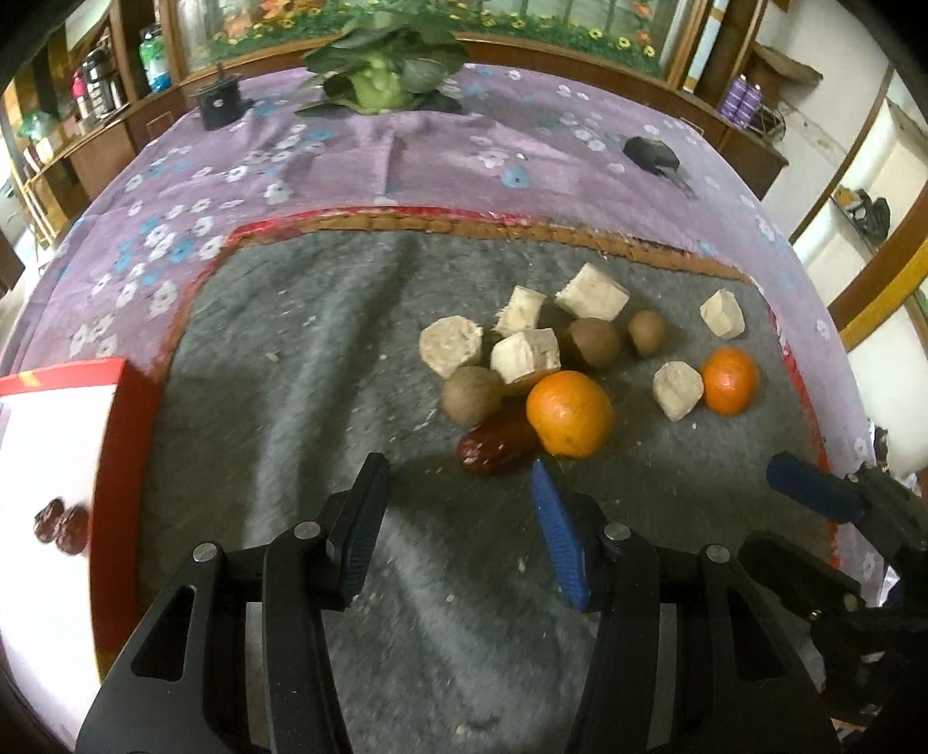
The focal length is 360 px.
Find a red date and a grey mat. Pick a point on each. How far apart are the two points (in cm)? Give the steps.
Red date: at (499, 448), depth ≈ 12.0 cm
Grey mat: at (302, 406), depth ≈ 12.9 cm
Offset in the image plane ≈ 7.6 cm
Depth offset = 12.9 − 12.0 = 0.9 cm
Distance = √(offset in the image plane² + depth offset²) = √(7.6² + 0.9²) = 7.7 cm
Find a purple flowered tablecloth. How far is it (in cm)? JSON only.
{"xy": [348, 151], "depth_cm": 23.3}
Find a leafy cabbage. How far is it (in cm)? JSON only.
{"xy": [383, 76], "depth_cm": 22.8}
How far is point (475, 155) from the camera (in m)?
0.230
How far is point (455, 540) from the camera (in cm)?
11.5
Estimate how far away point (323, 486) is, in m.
0.118
